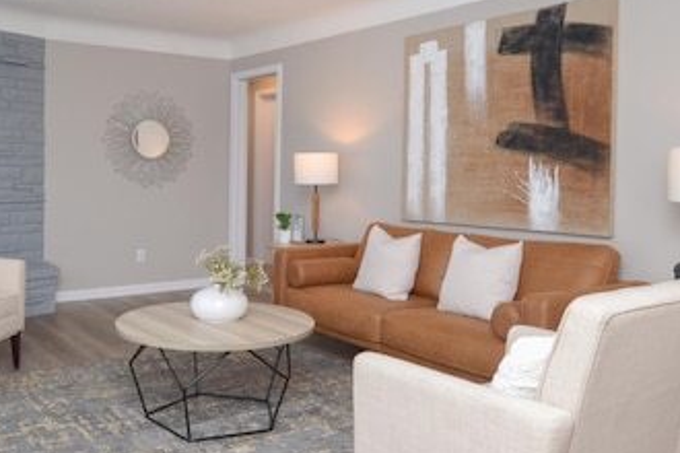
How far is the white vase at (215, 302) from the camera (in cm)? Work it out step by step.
Endpoints: (189, 300), (248, 309)
Actual span: about 28.6 cm
Span in the image = sqrt((248 - 189)^2 + (309 - 300)^2) = 60 px
Focal length: about 670 px
Depth = focal length * actual span / span in the image = 670 * 28.6 / 60 = 319.4 cm
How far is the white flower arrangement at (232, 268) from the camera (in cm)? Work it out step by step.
Endpoints: (197, 256), (267, 285)
Actual span: about 36.2 cm
Span in the image = sqrt((267 - 197)^2 + (285 - 256)^2) = 76 px
Depth = focal length * actual span / span in the image = 670 * 36.2 / 76 = 319.1 cm
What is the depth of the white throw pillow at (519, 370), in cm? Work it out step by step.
Endpoints: (533, 334), (513, 395)
Actual span: about 16.9 cm
Span in the image = sqrt((533 - 513)^2 + (395 - 334)^2) = 64 px
Depth = focal length * actual span / span in the image = 670 * 16.9 / 64 = 176.9 cm
